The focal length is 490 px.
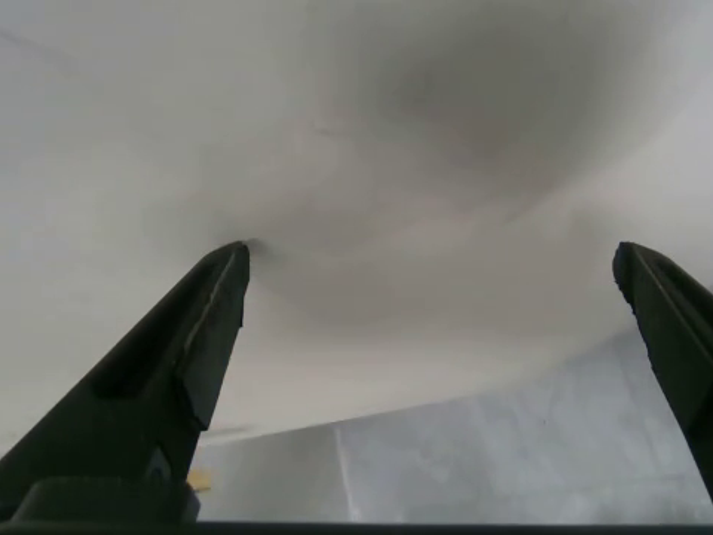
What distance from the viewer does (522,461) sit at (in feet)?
2.410

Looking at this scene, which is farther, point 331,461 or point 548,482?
point 331,461

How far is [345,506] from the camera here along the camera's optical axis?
0.916 m

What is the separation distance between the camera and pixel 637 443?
62.1cm

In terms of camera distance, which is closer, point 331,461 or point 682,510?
point 682,510

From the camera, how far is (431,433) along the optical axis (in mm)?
859

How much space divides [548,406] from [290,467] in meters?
0.457

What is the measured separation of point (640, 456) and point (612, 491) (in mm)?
64

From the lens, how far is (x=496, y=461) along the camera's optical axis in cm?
76.3

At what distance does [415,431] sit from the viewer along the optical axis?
88.3 centimetres

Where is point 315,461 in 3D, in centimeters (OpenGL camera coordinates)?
(-7.4, -35.8, -90.9)

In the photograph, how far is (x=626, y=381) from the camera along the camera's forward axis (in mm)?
640

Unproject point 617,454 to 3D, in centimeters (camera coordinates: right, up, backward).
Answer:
(35.7, -25.6, -63.8)

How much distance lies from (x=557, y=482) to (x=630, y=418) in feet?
0.485

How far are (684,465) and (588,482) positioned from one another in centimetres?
12.9

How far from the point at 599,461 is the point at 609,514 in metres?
0.069

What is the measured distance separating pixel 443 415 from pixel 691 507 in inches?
15.09

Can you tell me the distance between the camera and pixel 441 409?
84.6 centimetres

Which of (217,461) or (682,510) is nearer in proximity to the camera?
(682,510)

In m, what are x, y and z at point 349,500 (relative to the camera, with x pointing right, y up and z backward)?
(-0.011, -0.440, -0.927)

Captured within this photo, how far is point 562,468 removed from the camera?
689 mm
